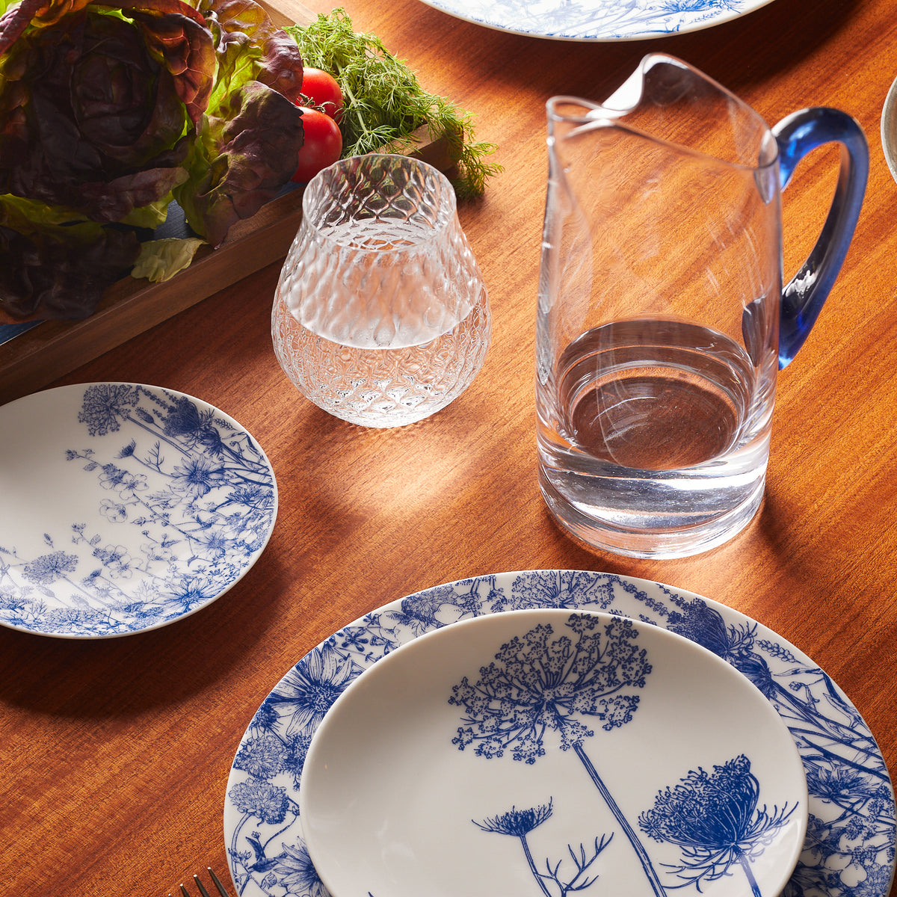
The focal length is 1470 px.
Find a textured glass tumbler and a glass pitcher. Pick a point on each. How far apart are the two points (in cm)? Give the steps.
Textured glass tumbler: pixel (380, 294), depth ≈ 64.9 cm
Glass pitcher: pixel (672, 305), depth ≈ 60.0 cm
Difference in the image plane ≈ 12.2 cm
Depth difference = 64.9 − 60.0 = 4.9 cm
Total distance = √(difference in the image plane² + depth difference²) = √(12.2² + 4.9²) = 13.1 cm
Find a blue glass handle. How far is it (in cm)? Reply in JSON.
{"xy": [837, 220], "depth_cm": 58.0}
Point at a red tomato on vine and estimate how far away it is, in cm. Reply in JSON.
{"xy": [318, 144], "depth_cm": 77.8}
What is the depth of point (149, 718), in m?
0.61
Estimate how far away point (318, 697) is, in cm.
58.0
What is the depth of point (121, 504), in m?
0.66
